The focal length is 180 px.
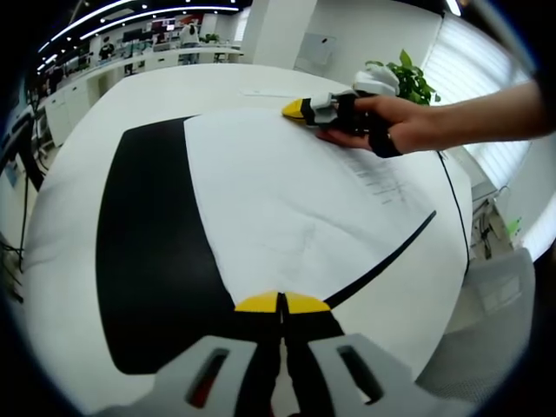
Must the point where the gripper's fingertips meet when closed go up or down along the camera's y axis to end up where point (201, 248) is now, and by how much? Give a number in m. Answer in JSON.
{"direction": "up", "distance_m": 0.027}

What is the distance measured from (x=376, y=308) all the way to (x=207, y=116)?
1.125ft

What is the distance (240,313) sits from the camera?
8.0 cm

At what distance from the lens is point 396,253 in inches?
6.93

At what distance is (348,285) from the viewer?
0.140m

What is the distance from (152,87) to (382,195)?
2.047 feet

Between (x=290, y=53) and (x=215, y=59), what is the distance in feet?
8.664

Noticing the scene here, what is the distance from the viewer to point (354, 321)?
12.1 cm

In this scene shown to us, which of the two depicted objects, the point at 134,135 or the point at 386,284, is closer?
the point at 386,284

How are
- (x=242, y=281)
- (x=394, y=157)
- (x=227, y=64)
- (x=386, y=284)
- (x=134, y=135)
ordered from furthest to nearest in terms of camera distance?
1. (x=227, y=64)
2. (x=394, y=157)
3. (x=134, y=135)
4. (x=386, y=284)
5. (x=242, y=281)

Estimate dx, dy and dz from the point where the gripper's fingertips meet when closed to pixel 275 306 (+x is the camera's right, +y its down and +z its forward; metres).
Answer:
(-0.006, -0.007, -0.028)

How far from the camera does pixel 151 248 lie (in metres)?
0.118

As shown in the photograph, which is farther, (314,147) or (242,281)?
(314,147)

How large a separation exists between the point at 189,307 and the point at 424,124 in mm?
276

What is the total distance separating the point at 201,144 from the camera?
0.208 meters

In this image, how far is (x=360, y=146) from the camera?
0.744 feet

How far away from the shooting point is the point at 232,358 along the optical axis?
1.83 inches

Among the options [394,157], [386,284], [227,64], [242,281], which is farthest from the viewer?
[227,64]

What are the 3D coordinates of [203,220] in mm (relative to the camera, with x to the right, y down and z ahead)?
(-64, 10, 145)

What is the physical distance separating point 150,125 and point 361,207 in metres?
0.330

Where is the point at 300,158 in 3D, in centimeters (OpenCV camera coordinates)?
(2.5, -6.4, 22.6)

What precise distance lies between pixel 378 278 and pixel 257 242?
0.121 metres

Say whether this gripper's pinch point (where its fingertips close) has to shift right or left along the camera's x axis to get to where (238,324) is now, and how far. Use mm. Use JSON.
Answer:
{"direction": "left", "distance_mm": 22}

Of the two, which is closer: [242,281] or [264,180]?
[242,281]

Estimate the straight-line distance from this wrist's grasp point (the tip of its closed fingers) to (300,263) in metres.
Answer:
0.030

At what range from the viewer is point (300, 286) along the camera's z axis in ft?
0.416

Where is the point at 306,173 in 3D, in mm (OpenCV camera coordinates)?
(30, -41, 210)
